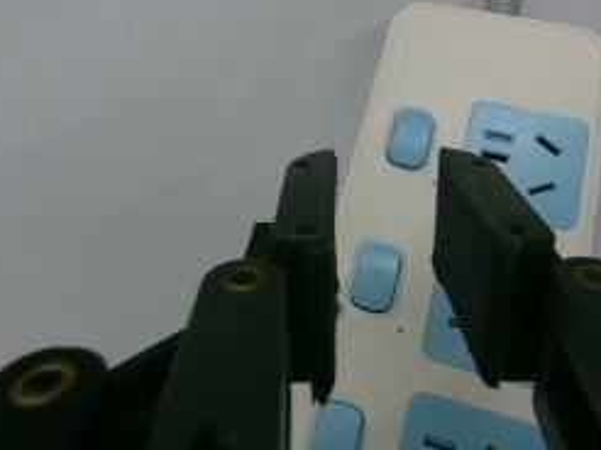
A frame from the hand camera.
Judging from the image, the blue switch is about 2 cm long.
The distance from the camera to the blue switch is 15 cm.
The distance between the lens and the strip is 16 cm.
